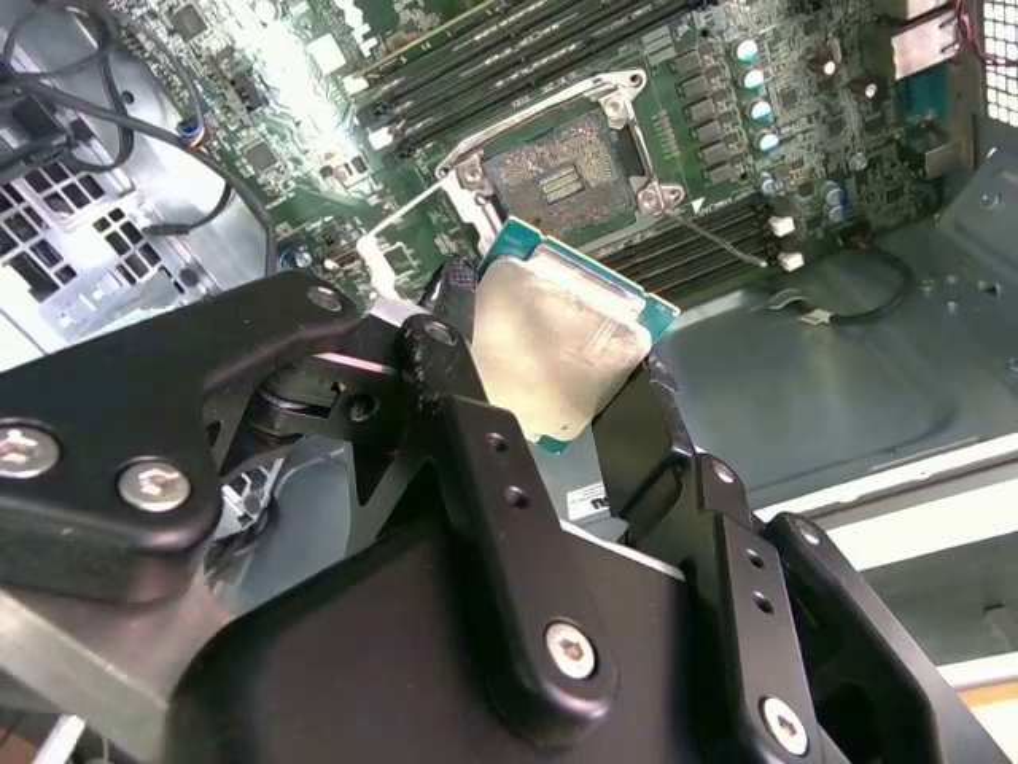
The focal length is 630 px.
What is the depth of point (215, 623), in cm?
6.1
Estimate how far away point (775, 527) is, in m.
0.113
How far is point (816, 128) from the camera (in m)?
0.281
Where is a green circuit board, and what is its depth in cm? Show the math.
Pixel: (303, 80)
Edge pixels: (212, 150), (913, 150)
Size in the image = 913 − 212 = 701 px
Actual size ≈ 31.9 cm
Depth = focal length × actual size / size in the image = 630 × 31.9 / 701 = 28.7 cm
